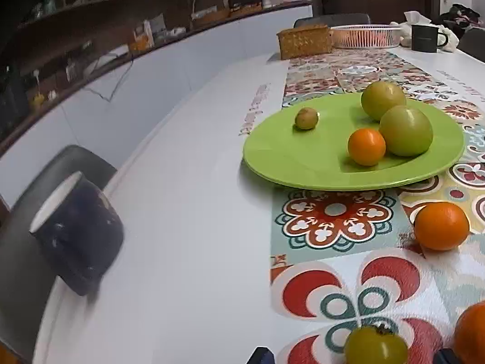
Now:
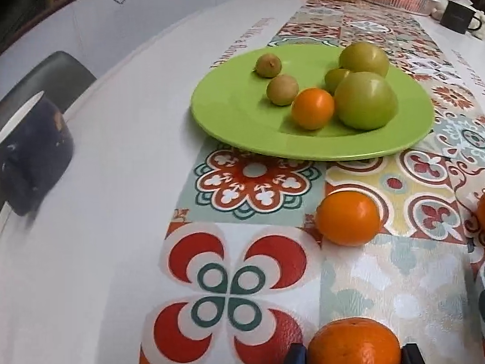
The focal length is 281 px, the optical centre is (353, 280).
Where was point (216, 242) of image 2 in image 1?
[327, 276]
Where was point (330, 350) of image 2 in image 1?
[481, 325]
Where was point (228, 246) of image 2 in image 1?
[341, 276]
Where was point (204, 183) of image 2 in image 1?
[291, 229]
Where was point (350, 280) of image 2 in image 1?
[460, 278]
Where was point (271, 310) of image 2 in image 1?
[405, 320]
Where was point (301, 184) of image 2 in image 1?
[383, 212]
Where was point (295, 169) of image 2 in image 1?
[371, 201]
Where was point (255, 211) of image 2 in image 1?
[353, 242]
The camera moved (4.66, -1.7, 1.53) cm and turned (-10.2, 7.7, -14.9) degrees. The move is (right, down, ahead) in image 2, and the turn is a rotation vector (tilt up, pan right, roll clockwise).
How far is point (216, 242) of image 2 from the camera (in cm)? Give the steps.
Match in image 1: (327, 276)
Lens distortion: too large to triangulate
Depth ≈ 14.8 cm
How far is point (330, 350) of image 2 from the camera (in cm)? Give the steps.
Match in image 1: (481, 325)
Lens distortion: too large to triangulate
Depth ≈ 10.7 cm
